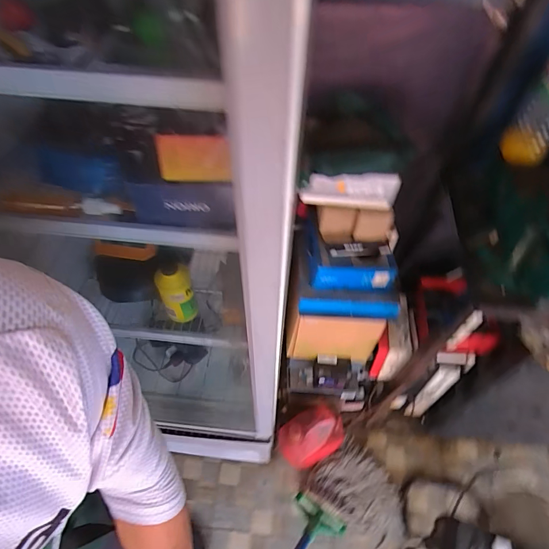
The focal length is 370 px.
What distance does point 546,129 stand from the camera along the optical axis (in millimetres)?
714

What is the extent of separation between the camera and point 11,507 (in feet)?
0.693

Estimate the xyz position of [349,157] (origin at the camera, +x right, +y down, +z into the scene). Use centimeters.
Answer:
(15.2, -23.4, 76.4)

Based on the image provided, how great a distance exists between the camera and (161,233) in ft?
1.722

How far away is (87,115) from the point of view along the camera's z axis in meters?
0.659

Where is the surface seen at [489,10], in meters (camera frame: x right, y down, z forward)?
(0.393, -0.480, 0.712)

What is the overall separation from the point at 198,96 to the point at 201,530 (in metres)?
1.300

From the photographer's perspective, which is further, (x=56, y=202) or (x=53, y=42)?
(x=56, y=202)

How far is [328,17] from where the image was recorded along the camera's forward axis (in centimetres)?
73.9

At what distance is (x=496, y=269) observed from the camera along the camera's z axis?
28.28 inches

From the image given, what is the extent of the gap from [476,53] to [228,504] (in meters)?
1.426

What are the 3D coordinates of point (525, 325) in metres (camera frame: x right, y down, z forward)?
(0.512, 0.106, 0.753)

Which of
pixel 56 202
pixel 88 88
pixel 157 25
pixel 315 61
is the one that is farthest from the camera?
pixel 315 61

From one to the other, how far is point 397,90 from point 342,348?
2.304 ft

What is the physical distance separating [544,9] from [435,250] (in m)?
0.602

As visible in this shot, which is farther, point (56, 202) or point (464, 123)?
point (464, 123)

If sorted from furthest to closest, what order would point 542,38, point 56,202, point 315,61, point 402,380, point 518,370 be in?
point 402,380, point 518,370, point 315,61, point 542,38, point 56,202

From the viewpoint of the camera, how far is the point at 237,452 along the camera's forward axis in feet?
3.922

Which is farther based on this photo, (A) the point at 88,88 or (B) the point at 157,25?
(B) the point at 157,25

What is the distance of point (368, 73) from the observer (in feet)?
2.821

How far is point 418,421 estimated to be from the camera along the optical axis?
143.3cm

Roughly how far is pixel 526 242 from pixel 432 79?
1.428ft

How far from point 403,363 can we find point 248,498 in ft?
2.337
